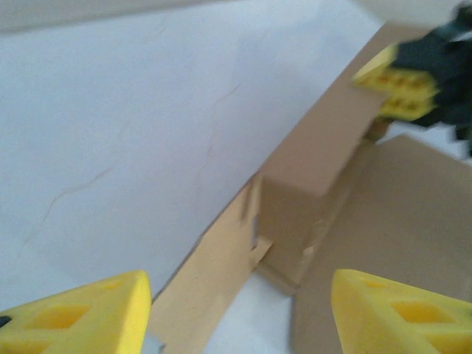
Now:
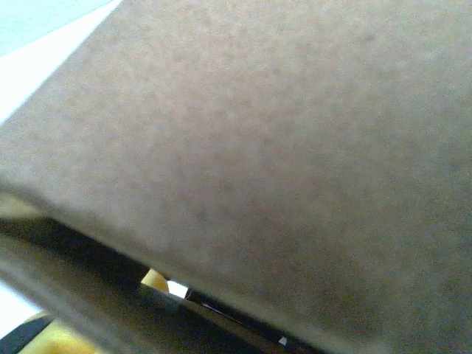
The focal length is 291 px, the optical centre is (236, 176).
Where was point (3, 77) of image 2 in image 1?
[33, 49]
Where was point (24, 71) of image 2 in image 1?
[54, 50]
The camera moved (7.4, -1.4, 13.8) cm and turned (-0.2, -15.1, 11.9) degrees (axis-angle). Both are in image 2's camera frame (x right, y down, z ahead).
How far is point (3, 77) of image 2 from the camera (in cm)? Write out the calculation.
Match in image 1: (33, 49)
Lens distortion: small
Without the rotation = (33, 49) rotated by (0.2, 15.1, -11.9) degrees = (113, 97)
Disparity in x = 113 - 3 = 110 px
Pixels from centre = 113 - 236 = -123 px
Depth = (focal length * move right - pixels from centre * move ahead) / disparity = (291 * 7.4 - (-123) * 13.8) / 110 = (2153.4 - (-1697.4)) / 110 = 3850.8 / 110 = 35.0 cm
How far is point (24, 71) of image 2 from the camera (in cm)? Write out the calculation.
Match in image 1: (54, 50)
Lens distortion: small
Without the rotation = (54, 50) rotated by (0.2, 15.1, -11.9) degrees = (128, 92)
Disparity in x = 128 - 24 = 104 px
Pixels from centre = 128 - 236 = -108 px
Depth = (focal length * move right - pixels from centre * move ahead) / disparity = (291 * 7.4 - (-108) * 13.8) / 104 = (2153.4 - (-1490.4)) / 104 = 3643.8 / 104 = 35.0 cm
